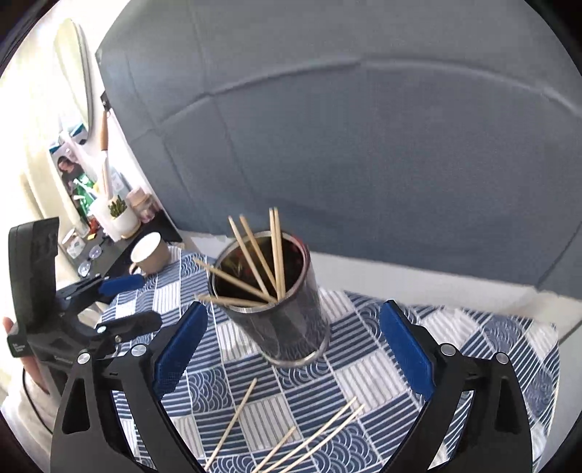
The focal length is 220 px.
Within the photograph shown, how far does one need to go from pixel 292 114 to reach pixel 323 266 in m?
0.27

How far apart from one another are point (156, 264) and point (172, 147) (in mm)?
280

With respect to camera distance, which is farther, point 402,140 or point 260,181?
point 260,181

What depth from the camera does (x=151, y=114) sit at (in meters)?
0.33

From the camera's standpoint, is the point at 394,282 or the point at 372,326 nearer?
the point at 372,326

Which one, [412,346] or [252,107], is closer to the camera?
[412,346]

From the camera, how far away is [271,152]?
0.29 m

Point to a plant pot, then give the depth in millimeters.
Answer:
(122,217), 507 millimeters

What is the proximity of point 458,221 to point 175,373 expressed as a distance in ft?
1.06

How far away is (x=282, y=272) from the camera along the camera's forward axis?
24.5cm

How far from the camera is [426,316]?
280 millimetres

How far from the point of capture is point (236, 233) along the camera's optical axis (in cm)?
24.3

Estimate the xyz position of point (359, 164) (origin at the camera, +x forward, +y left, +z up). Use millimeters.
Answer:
(251, -83, 94)

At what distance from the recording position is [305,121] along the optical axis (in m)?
0.24

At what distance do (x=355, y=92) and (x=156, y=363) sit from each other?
0.866ft

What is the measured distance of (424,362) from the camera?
63mm

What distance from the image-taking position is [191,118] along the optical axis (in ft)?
0.99

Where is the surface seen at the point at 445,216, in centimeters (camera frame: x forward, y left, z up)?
(23.9, -20.0, 3.3)
